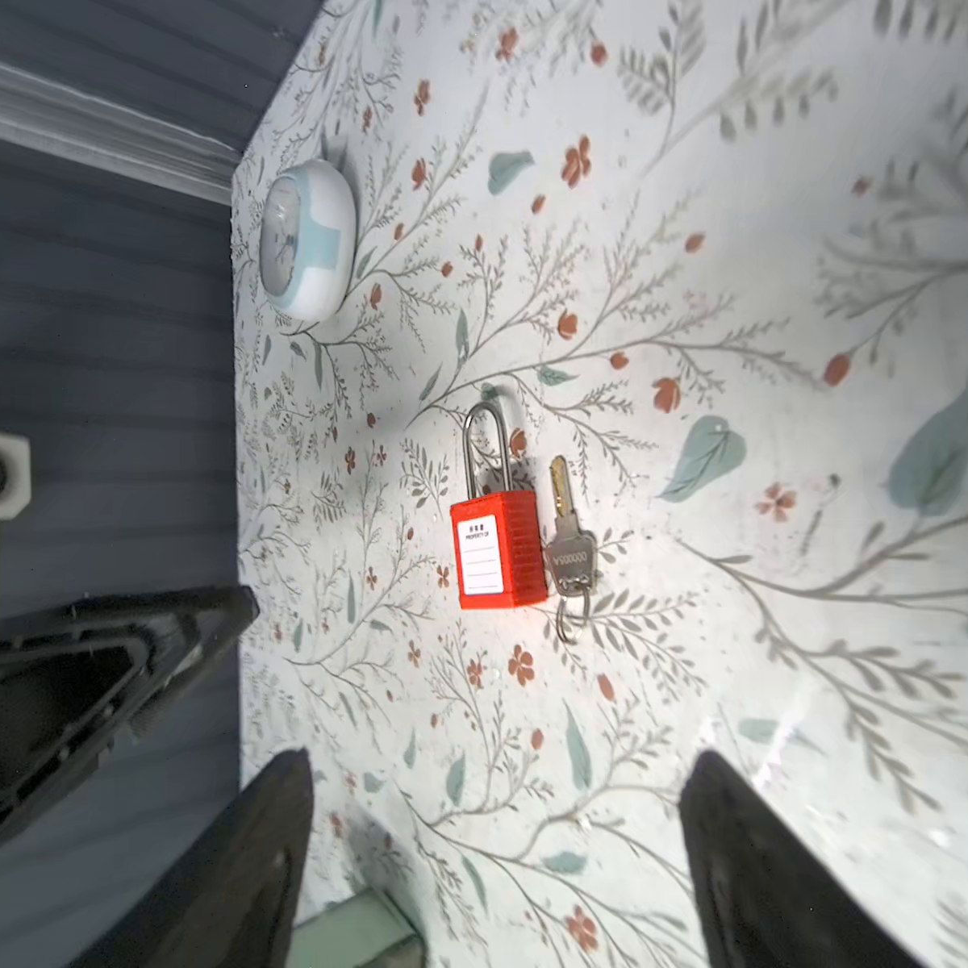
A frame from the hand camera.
Query: If a tool sweeps the white clock leftward in the camera image, does the white clock get closer to the key at (x=572, y=549)?
Result: no
Query: For a person facing the camera, which one is on their right, the white clock or the key at (x=572, y=549)?
Result: the white clock
Query: If the camera's far clipping plane were pulled steadily inward, which of the white clock or the padlock would get clipped first?
Result: the white clock
Query: If you convert top-origin pixel y to y-up coordinates using y' = height - y, which has the larger y', the white clock or the key at (x=572, y=549)?
Result: the white clock
Query: Reading the photo as a north-up map, which of the white clock or the key at (x=572, y=549) would you reach first when walking in from its northern edge?
Result: the white clock
